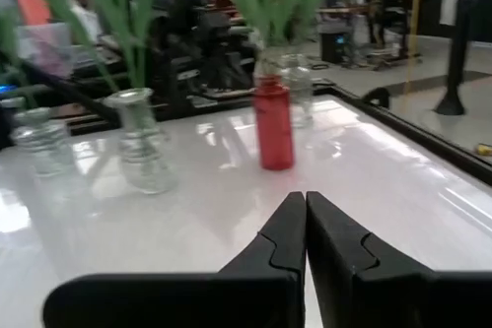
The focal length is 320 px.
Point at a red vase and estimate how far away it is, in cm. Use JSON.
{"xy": [271, 99], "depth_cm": 42.2}
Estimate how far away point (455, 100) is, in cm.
293.7
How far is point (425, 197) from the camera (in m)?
0.369
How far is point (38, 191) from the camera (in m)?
0.475
